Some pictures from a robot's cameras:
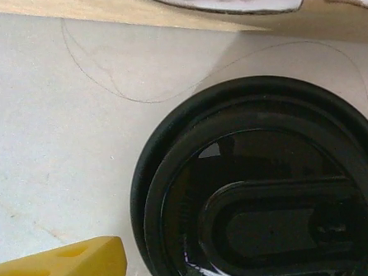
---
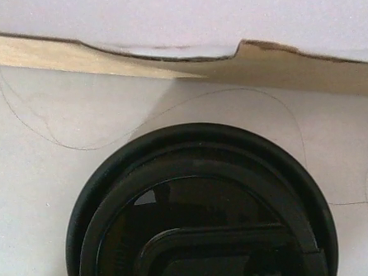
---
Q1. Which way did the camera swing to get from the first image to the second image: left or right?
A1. right

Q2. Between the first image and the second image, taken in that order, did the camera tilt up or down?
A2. up

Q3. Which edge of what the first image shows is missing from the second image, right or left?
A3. left

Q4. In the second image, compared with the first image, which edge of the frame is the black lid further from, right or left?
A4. right

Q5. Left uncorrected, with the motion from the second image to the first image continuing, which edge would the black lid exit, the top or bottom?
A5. top

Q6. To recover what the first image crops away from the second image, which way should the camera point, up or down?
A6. up

